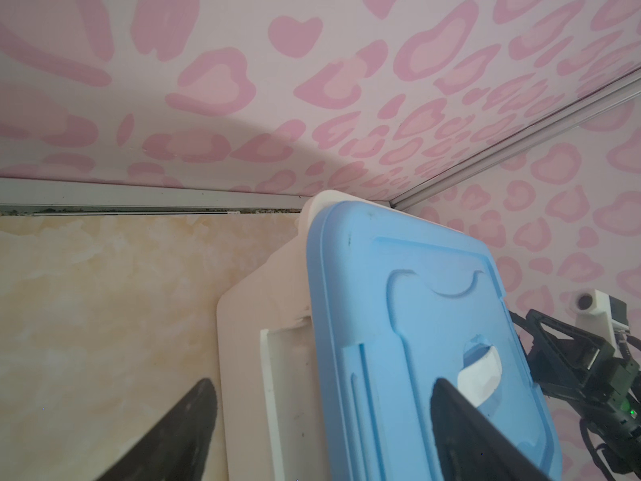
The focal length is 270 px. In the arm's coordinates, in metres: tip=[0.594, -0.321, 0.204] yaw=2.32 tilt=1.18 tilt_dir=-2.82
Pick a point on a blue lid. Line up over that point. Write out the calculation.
Blue lid: at (407, 291)
Spot straight below the gripper: (146, 405)
Gap right in the image ≈ 0.081 m
Gap up in the image ≈ 0.056 m
Image right, in the arm's axes = (cos(yaw), sin(yaw)) = (cos(2.32), sin(2.32)) = (-0.681, 0.732)
Image up, in the arm's axes = (-sin(yaw), cos(yaw)) = (-0.732, -0.681)
Move = gap right × image right + gap up × image up = 0.081 × (-0.681, 0.732) + 0.056 × (-0.732, -0.681) = (-0.096, 0.021) m
New position = tip + move = (0.594, -0.321) + (-0.096, 0.021) = (0.498, -0.300) m
Distance to move = √((-0.096)² + 0.021²) = 0.098 m
Lined up before the move (within 0.02 m)? 0.098 ≥ 0.02, so no
